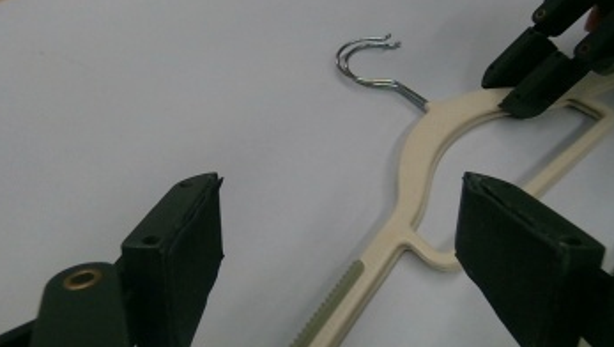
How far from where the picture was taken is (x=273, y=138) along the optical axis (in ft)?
0.73

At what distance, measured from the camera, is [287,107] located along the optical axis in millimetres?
237

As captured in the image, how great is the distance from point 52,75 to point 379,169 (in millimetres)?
229

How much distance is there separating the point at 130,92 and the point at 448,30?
231 mm

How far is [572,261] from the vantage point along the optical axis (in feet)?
0.22

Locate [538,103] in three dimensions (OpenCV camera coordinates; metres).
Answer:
(0.130, -0.039, 0.216)

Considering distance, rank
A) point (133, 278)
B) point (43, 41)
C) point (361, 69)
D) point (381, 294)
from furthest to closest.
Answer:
1. point (43, 41)
2. point (361, 69)
3. point (381, 294)
4. point (133, 278)

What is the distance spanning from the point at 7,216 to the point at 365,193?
0.593 feet

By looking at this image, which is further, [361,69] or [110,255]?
[361,69]

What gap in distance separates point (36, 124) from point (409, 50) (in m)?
0.25

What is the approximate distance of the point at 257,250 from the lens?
0.18 meters

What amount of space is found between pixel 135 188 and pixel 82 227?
1.22 inches

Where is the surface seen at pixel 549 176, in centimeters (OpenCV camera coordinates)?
(12.6, 0.1, 20.1)

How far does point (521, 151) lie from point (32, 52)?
333mm

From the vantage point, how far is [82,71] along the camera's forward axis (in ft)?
0.85

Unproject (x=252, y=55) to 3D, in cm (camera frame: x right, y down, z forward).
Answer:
(-3.9, -8.3, 27.0)

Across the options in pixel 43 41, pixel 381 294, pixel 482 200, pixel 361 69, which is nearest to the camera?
pixel 482 200

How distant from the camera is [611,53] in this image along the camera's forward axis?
0.617 feet

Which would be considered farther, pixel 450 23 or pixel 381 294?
pixel 450 23

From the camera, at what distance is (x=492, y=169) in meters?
0.21

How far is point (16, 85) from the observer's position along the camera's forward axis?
0.25m

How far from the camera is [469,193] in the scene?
0.10 meters

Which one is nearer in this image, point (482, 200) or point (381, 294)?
point (482, 200)
